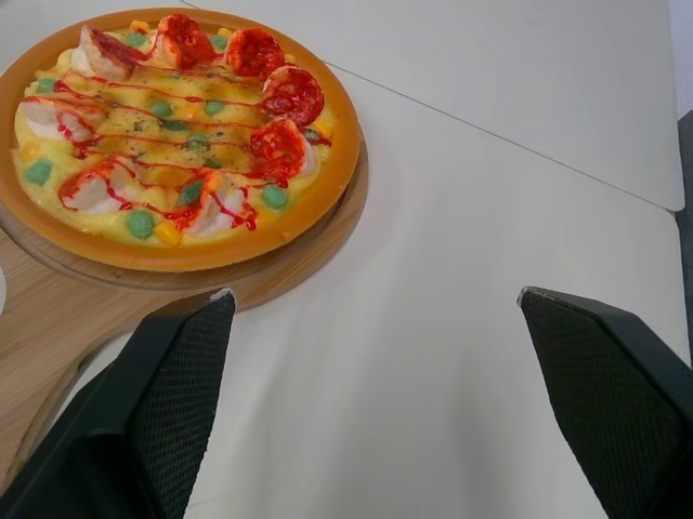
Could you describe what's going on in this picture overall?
A pizza, probably a fake one, sits on a round wooden board with a handle at the upper left of a white surface. It is decorated with shrimp-like pieces, green and yellow bits, and red sauce lines. Two dark textured gripper fingers reach in from the bottom corners, and nothing is held between them.
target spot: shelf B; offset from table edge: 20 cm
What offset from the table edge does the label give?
The label gives an offset of 20 cm.
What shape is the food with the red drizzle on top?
Round, like a disc
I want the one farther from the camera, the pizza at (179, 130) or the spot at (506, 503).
pizza at (179, 130)
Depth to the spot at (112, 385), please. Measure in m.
0.060
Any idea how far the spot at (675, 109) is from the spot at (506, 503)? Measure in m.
0.362
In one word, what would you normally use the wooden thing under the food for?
Serving
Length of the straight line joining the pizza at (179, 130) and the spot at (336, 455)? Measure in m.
0.160
